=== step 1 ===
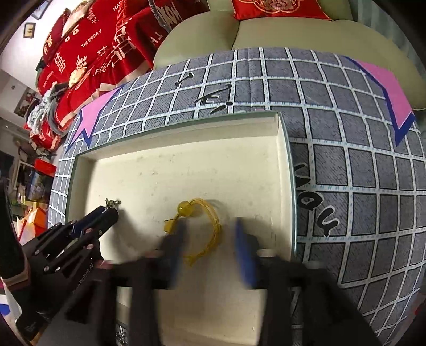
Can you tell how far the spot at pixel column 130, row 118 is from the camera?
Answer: 21.5 cm
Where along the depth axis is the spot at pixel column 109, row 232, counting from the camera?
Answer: 17.4 cm
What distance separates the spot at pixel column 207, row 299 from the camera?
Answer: 12.0 cm
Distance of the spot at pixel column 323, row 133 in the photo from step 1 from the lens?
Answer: 12.1 cm
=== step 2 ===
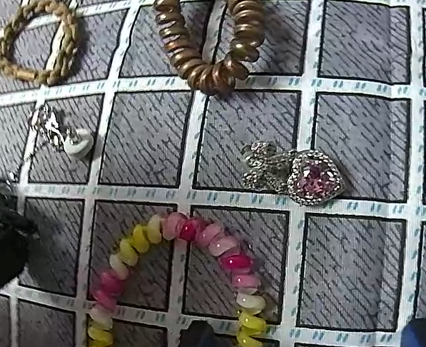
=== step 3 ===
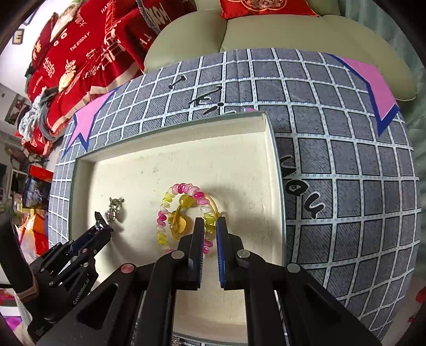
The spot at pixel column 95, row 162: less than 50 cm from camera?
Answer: yep
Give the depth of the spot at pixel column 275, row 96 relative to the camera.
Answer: 16.1 cm
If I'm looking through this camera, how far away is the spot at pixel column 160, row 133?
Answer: 16.1 cm
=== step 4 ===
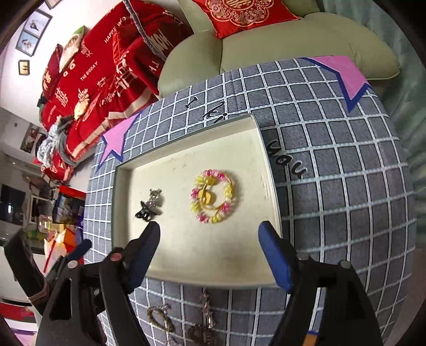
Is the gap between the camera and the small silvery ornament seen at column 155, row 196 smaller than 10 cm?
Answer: nope
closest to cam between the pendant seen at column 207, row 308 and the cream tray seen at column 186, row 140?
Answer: the pendant
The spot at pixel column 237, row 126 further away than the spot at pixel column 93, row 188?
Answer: nope
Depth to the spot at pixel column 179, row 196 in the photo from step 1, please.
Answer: 15.2 cm
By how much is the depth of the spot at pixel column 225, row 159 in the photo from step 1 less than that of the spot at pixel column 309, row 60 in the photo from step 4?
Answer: 6.1 cm
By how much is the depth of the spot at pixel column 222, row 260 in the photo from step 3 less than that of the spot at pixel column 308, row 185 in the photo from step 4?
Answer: 10.3 cm
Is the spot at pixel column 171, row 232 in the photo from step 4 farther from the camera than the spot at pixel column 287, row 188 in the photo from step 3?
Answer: yep
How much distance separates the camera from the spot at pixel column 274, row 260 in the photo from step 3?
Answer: 12.7 cm
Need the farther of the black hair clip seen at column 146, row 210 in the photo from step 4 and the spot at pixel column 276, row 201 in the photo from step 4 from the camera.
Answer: the black hair clip seen at column 146, row 210 in the photo from step 4
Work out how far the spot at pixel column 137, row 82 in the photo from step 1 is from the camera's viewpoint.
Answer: 24.7 cm
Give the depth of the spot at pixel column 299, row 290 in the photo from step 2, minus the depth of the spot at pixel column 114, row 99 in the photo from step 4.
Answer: -65.2 cm
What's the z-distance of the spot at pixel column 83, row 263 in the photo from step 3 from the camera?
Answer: 11.3 cm
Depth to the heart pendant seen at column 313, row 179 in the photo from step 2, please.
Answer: 12.8 cm
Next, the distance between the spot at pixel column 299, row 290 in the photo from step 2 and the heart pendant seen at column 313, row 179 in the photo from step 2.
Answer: 3.8 cm
